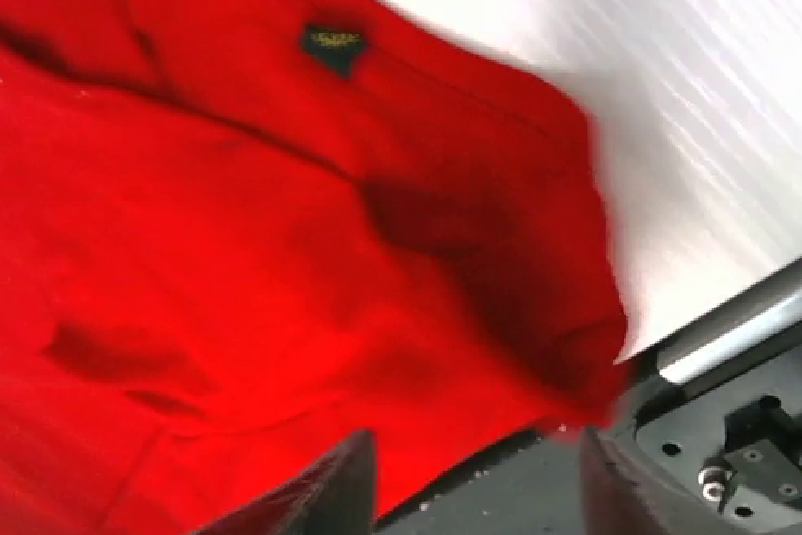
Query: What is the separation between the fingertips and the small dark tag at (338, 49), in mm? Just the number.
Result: 111
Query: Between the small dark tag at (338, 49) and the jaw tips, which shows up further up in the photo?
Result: the small dark tag at (338, 49)
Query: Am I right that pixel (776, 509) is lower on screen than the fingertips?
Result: yes
